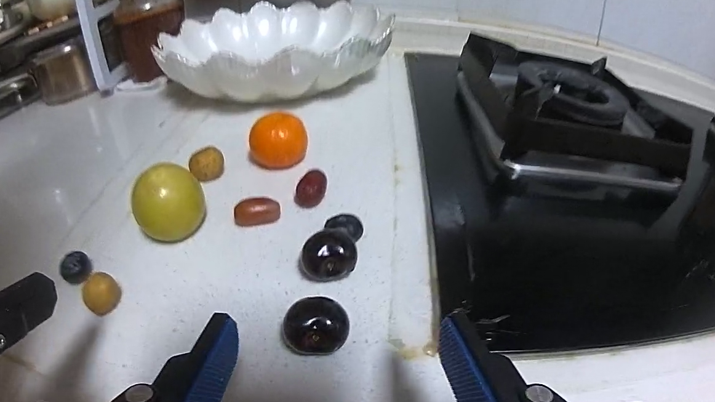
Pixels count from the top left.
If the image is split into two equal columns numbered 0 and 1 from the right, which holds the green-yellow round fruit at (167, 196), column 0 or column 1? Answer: column 1
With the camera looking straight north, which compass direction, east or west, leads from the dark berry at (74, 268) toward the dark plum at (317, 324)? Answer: east
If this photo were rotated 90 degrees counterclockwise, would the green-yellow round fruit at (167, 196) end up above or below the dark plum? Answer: below
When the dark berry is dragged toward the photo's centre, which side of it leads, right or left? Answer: right
